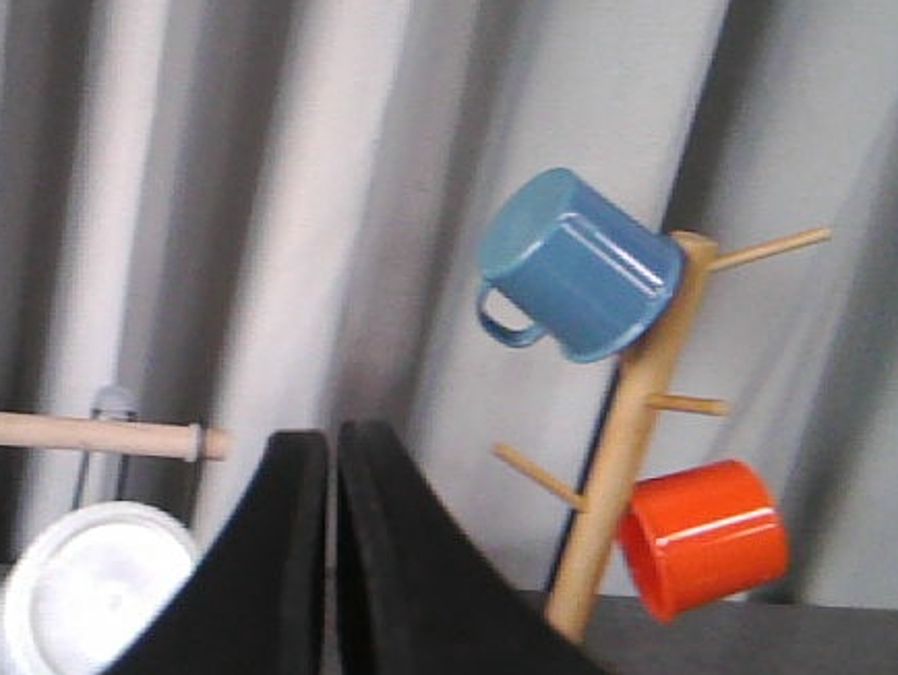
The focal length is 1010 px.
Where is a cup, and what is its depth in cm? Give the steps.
Location: (563, 253)
Opposite edges: (490, 226), (645, 330)
Span in the image = sqrt((645 - 490)^2 + (330 - 226)^2) = 187 px
True span ≈ 9.2 cm
Distance from the camera = focal length * true span / span in the image = 1010 * 9.2 / 187 = 49.7 cm
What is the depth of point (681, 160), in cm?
62.6
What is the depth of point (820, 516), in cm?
69.7
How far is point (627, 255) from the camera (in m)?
0.47
